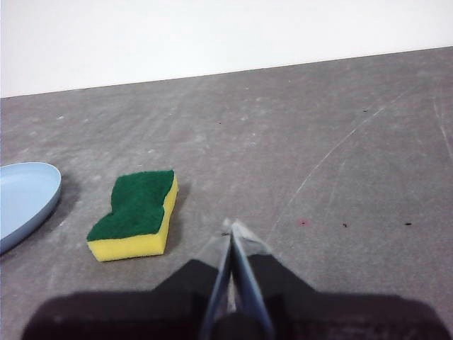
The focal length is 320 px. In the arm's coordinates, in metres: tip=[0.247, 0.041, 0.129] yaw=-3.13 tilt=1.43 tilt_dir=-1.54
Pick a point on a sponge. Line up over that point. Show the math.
Sponge: pixel (136, 213)
Where the gripper would land: below the picture
Error right in the picture ≈ -0.102 m
Error up in the picture ≈ 0.142 m
Picture right, in the arm's axes = (cos(yaw), sin(yaw)) = (cos(-3.13), sin(-3.13)) = (-1.000, -0.012)
Picture up, in the arm's axes = (-sin(yaw), cos(yaw)) = (0.012, -1.000)
Move = error right × picture right + error up × picture up = -0.102 × (-1.000, -0.012) + 0.142 × (0.012, -1.000) = (0.104, -0.141) m
Target = tip + move = (0.247, 0.041) + (0.104, -0.141) = (0.351, -0.100) m
Length of the move = √(0.104² + (-0.141)²) = 0.175 m
Lined up already (within 0.02 m)? 0.175 ≥ 0.02, so no
